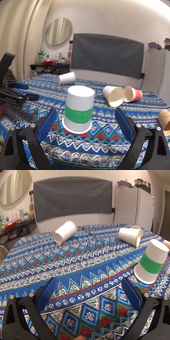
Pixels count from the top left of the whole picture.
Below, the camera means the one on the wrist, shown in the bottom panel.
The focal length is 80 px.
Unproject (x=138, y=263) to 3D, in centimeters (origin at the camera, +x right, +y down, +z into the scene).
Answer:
(13.3, 2.1, 16.7)

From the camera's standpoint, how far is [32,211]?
0.781m

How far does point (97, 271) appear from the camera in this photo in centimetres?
19.1

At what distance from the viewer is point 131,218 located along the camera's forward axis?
2.964ft

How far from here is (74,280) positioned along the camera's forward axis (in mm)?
170

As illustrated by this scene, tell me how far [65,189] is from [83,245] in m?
0.980

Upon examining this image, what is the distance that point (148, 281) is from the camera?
0.457ft

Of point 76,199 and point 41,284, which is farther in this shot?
point 76,199

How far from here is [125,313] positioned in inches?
3.94

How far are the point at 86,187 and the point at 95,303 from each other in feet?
4.090

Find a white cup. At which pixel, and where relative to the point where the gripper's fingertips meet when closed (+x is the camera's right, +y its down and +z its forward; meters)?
(65, 231), offset (-0.082, -0.125, 0.168)

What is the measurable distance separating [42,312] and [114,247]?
293mm

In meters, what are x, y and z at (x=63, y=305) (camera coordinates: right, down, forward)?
(-0.040, 0.092, 0.121)

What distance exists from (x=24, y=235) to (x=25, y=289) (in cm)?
83.2

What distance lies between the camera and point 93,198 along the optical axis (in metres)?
0.961

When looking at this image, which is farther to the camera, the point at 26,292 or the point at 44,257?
the point at 44,257

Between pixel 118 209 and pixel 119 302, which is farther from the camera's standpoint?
pixel 118 209

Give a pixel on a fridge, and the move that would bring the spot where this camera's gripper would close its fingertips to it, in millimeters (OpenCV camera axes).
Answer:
(134,205), offset (632, -686, 619)

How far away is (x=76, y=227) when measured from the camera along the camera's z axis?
49.0 cm
